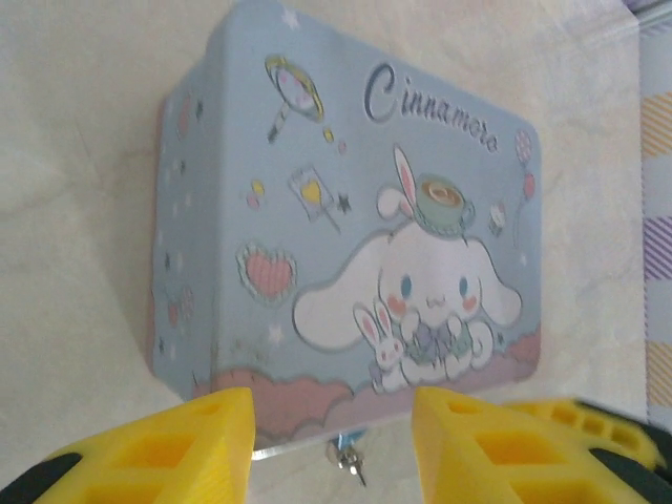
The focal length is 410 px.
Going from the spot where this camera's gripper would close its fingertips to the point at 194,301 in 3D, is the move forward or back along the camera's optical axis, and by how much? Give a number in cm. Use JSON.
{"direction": "forward", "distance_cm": 2.6}

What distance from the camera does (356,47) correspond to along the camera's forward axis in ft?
0.44

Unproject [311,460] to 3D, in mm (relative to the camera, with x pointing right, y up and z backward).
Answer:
(-10, -107, -211)

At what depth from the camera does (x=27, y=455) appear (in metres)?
0.14

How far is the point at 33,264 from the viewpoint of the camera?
14.3cm

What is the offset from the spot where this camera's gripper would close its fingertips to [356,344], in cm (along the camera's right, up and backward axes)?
(0.8, 0.5, -4.1)

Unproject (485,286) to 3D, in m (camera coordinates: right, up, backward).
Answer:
(0.068, -0.014, -0.179)

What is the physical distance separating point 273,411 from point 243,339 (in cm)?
2.3

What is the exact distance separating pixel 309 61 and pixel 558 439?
0.11 metres

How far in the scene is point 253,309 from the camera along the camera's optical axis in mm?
112

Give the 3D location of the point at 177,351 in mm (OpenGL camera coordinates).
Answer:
(-49, -31, -132)

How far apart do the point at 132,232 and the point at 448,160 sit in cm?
12.9

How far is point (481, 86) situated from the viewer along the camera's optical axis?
0.32 meters

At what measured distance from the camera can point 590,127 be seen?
1.456ft

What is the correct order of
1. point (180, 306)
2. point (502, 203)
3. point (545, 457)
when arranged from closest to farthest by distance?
point (545, 457) → point (180, 306) → point (502, 203)

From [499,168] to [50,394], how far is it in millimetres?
201

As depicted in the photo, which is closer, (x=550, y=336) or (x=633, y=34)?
(x=550, y=336)

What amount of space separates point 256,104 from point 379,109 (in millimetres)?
47

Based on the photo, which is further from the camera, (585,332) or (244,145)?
(585,332)

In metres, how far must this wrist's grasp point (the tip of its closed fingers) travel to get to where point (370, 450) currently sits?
0.17

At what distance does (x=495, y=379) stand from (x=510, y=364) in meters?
0.01

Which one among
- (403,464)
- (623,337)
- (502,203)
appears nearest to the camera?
(502,203)

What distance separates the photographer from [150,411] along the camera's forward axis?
16.5 centimetres

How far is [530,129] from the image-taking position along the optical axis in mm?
205

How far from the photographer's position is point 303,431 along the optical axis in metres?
0.12

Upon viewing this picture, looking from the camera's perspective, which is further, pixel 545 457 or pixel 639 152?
pixel 639 152

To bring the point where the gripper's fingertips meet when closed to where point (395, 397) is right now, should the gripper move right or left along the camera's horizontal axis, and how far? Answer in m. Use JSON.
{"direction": "right", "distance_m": 0.022}
